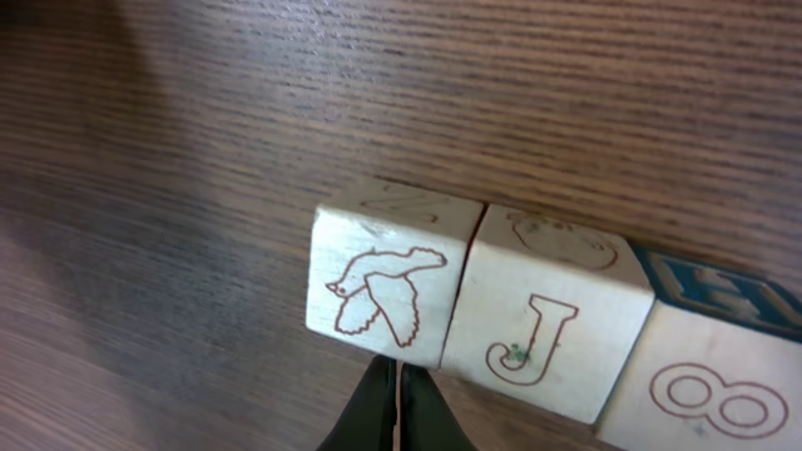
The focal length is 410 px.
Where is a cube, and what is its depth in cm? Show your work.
Pixel: (555, 301)
Edges: (462, 279), (635, 341)
Span in pixels = sqrt((635 - 462)^2 + (341 - 279)^2) = 184 px
Real span ≈ 3.0 cm
Distance from the camera = focal length * real span / span in pixels = 410 * 3.0 / 184 = 6.7 cm
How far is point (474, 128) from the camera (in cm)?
9.3
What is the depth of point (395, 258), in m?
0.076
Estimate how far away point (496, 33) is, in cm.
8.6
